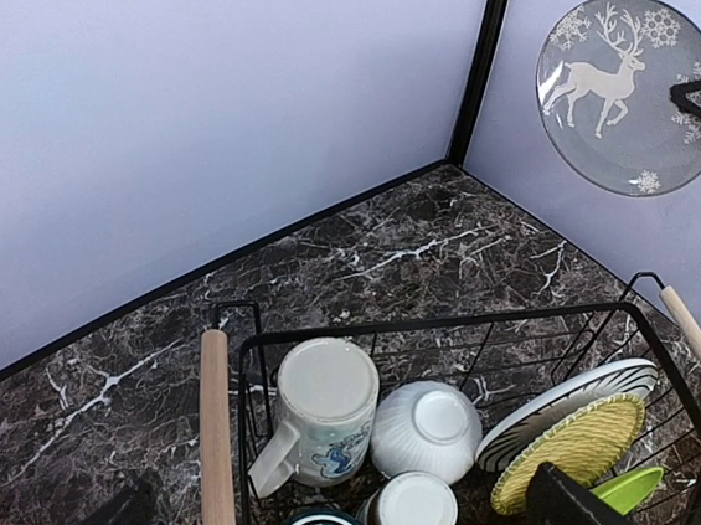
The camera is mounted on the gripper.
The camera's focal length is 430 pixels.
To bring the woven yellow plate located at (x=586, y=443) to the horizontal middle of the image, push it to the left.
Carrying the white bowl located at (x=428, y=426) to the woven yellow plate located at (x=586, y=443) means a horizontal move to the right in the frame.
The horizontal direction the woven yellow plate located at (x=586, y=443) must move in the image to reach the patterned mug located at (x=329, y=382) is left.
